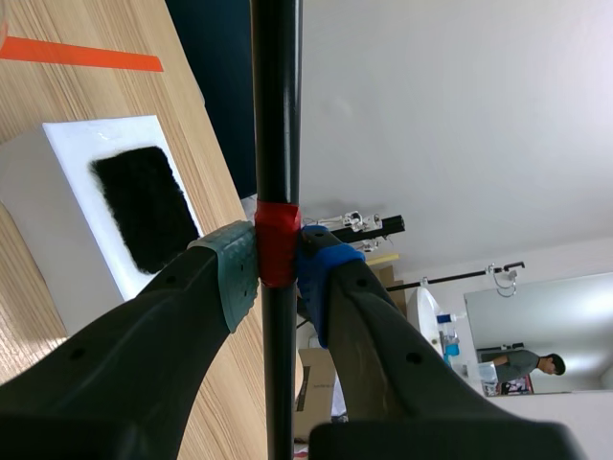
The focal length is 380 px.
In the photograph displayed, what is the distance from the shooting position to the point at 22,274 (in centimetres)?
28.6

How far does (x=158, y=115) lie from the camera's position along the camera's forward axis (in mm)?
459

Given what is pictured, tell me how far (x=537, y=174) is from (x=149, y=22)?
1.803 metres

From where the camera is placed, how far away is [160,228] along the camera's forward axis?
31.1 cm

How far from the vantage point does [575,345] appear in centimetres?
231.3

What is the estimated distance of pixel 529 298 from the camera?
2.290m

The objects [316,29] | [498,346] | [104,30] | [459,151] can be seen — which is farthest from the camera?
[498,346]

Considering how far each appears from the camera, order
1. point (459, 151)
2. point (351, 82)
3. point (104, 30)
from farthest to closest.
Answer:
point (459, 151) > point (351, 82) > point (104, 30)

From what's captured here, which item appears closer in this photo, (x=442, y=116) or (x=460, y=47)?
(x=460, y=47)

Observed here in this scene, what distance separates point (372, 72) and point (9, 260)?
1.266 m

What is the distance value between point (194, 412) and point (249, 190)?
1.188 ft

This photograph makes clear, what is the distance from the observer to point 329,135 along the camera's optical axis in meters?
1.556

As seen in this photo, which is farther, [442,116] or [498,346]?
[498,346]

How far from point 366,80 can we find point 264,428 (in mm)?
1188

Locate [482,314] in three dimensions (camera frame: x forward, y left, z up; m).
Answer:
(2.409, -1.098, -0.563)

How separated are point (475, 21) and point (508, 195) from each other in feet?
3.192

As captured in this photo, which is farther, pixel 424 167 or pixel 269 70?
pixel 424 167

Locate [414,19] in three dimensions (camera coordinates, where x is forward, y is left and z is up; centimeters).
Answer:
(117.7, -32.3, 66.1)

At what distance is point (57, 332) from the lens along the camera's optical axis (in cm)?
30.0

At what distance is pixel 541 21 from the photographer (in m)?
1.177

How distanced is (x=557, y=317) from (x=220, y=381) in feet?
8.075

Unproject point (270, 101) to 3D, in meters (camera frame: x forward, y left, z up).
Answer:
(0.102, 0.011, 0.035)

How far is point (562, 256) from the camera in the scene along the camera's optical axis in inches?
89.47
